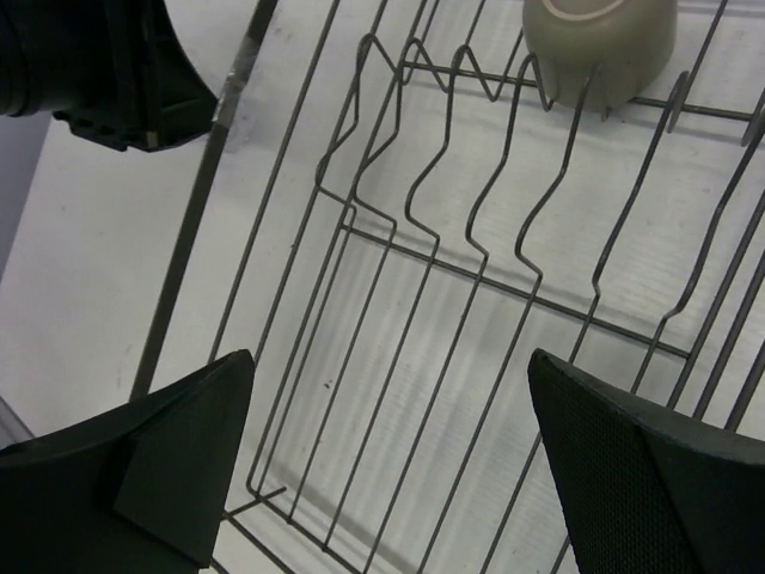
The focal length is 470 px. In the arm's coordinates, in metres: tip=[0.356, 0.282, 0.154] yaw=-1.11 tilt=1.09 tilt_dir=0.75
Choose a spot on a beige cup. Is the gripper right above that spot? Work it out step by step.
Beige cup: pixel (571, 35)
Spot straight below the gripper: (503, 354)
Offset right in the image ≈ 0.054 m
Offset up in the image ≈ 0.132 m
Image right, in the arm's axes = (cos(yaw), sin(yaw)) = (cos(-1.11), sin(-1.11)) = (0.445, -0.896)
Image up, in the arm's axes = (-sin(yaw), cos(yaw)) = (0.896, 0.445)
Move = offset right · image right + offset up · image up = 0.054 · (0.445, -0.896) + 0.132 · (0.896, 0.445) = (0.142, 0.010) m
Goal = tip + move = (0.356, 0.282) + (0.142, 0.010) = (0.498, 0.292) m
Distance to move = √(0.142² + 0.010²) = 0.142 m
Lined up (within 0.02 m)? 0.142 ≥ 0.02, so no
